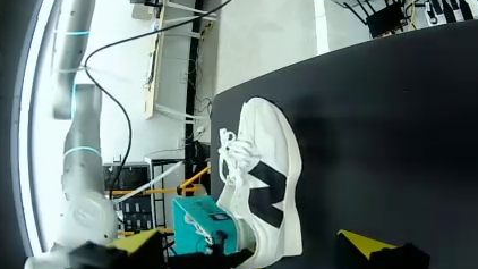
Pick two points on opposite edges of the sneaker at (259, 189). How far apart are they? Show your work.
Physical span: about 27.8 cm
Opposite edges: (259, 98), (259, 267)
Apparent span = 267 - 98 = 169 px
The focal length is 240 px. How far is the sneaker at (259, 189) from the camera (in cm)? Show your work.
Depth = focal length * physical span / apparent span = 240 * 27.8 / 169 = 39.5 cm
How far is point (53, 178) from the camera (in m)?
2.514
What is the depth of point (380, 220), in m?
0.340
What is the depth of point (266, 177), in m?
0.365
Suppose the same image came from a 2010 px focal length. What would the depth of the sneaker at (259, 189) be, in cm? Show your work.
Depth = focal length * physical span / apparent span = 2010 * 27.8 / 169 = 330.6 cm
